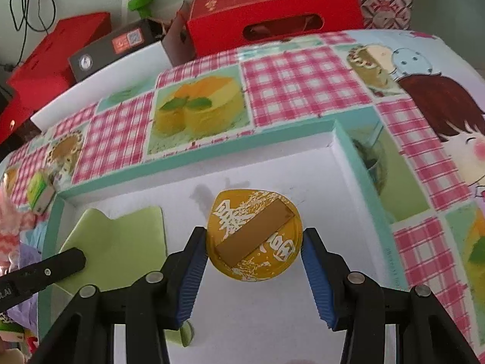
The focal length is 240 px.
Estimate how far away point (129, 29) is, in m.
0.310
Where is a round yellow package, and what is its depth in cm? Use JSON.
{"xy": [234, 207], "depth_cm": 11.7}
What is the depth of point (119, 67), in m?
0.337
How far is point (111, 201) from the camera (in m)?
0.200
